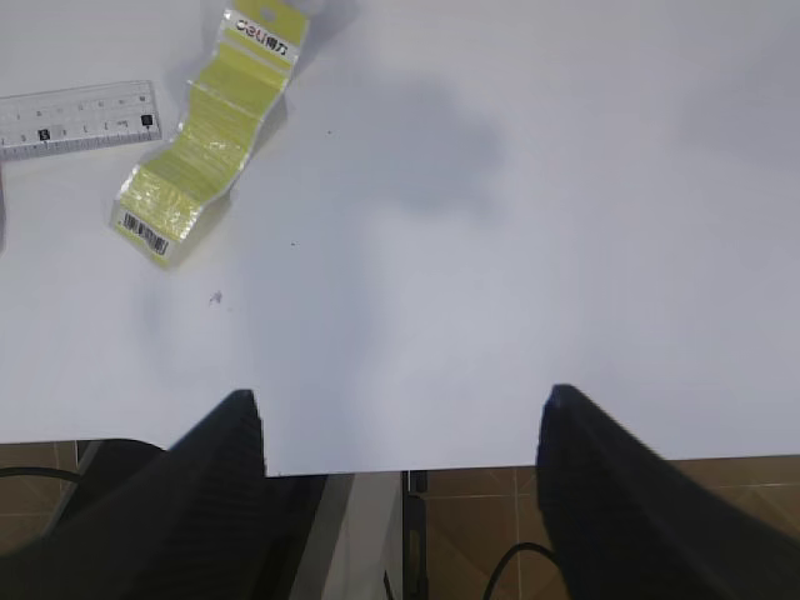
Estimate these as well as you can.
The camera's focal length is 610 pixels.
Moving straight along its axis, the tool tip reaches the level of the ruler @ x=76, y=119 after 220 mm.
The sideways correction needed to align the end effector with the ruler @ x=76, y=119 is 156 mm left.
